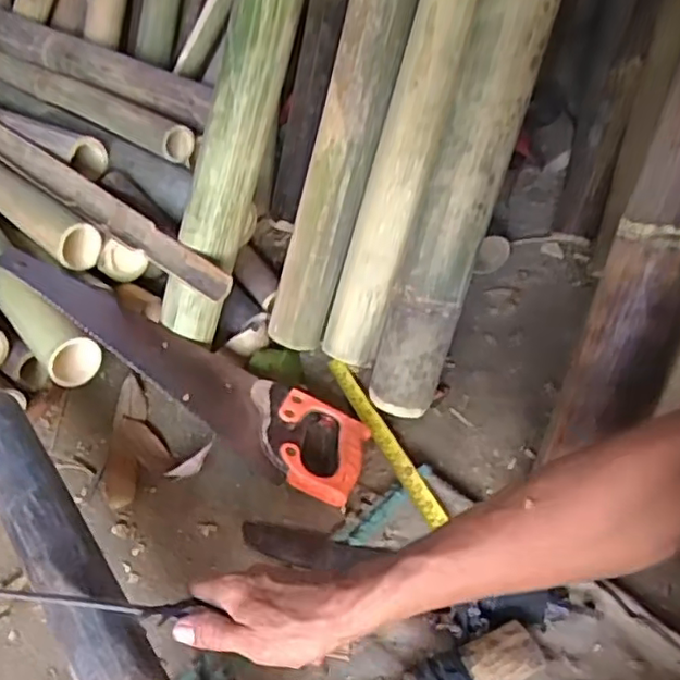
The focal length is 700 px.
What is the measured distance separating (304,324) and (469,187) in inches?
10.50

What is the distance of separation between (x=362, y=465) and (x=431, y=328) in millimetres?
165

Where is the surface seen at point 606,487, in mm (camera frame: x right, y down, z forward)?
(153, 90, 429)

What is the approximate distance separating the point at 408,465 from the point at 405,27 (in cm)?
44.6

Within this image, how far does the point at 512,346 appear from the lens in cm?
94.3

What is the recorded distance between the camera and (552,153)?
3.988 ft

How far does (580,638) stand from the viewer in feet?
2.07

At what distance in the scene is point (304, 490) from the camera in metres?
0.72

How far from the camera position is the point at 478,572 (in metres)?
0.46

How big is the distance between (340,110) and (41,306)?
398 millimetres

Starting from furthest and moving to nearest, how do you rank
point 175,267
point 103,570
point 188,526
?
point 175,267
point 188,526
point 103,570

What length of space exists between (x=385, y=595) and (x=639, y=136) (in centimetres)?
78.8

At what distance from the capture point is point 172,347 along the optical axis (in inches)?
31.71

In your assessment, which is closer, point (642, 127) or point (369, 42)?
point (369, 42)

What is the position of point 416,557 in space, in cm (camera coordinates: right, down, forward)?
(5.0, 14.8, 46.7)

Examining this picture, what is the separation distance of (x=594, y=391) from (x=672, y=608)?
0.23 meters

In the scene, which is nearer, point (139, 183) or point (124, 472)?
point (124, 472)

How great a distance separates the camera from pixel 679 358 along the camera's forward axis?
623mm

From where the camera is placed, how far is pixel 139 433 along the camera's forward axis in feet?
2.62

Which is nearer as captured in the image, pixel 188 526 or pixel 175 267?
pixel 188 526

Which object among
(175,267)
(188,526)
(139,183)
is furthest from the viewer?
(139,183)

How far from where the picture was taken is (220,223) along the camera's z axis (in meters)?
0.79

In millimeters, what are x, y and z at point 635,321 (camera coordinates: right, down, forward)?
(231, -10, 604)
